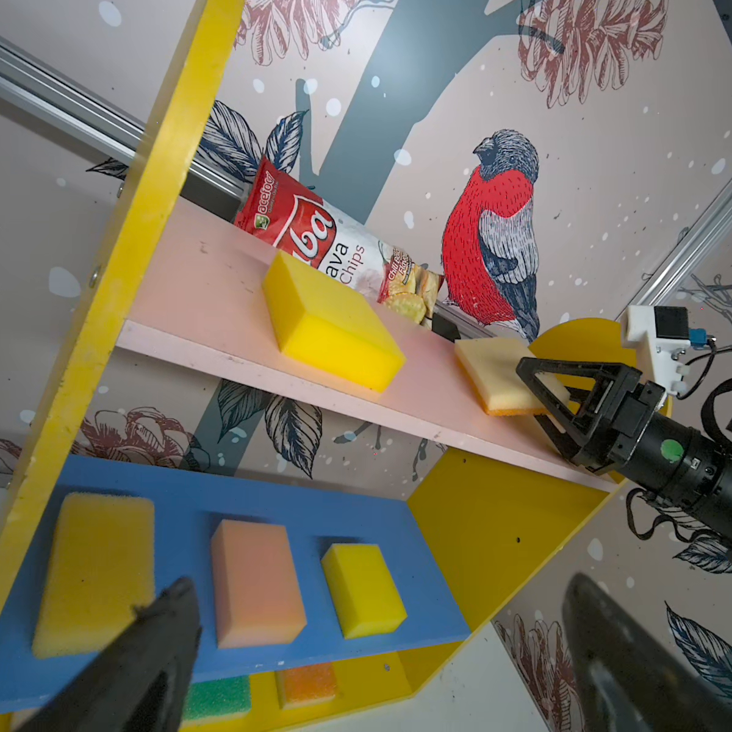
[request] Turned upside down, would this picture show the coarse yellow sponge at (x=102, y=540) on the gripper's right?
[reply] Yes.
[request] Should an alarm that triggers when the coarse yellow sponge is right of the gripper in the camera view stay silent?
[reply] Yes.
